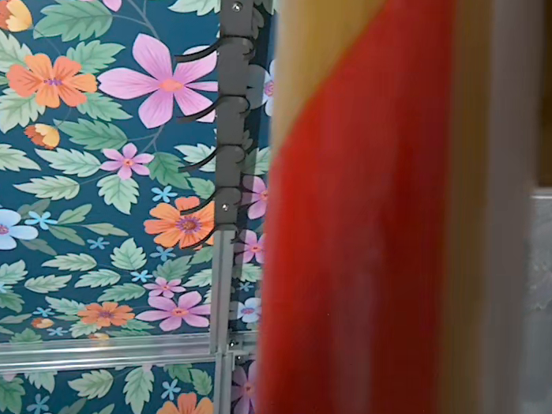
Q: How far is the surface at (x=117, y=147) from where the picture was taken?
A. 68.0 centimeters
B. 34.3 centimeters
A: A. 68.0 centimeters
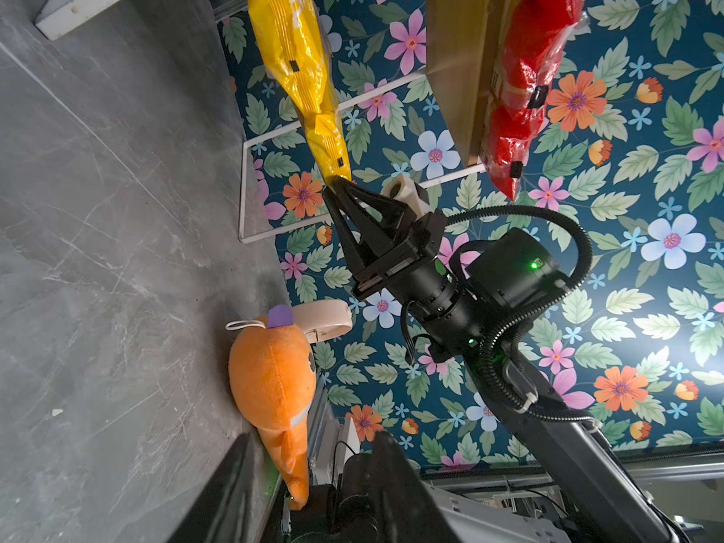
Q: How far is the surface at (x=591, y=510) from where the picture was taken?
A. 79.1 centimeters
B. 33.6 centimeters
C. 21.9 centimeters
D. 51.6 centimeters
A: B. 33.6 centimeters
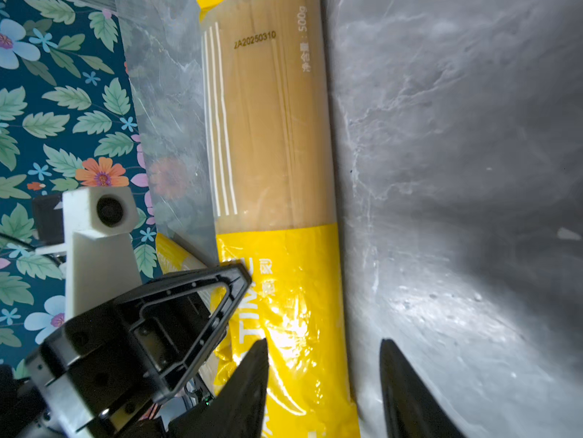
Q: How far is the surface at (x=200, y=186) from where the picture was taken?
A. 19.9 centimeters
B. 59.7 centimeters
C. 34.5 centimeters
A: C. 34.5 centimeters
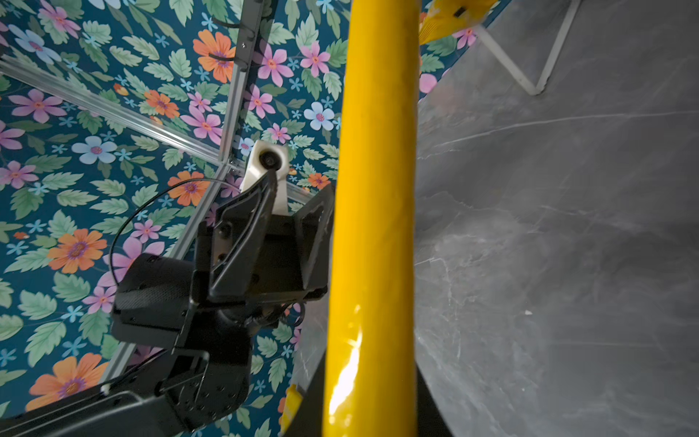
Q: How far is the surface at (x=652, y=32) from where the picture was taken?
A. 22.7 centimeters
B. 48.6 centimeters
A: A. 22.7 centimeters
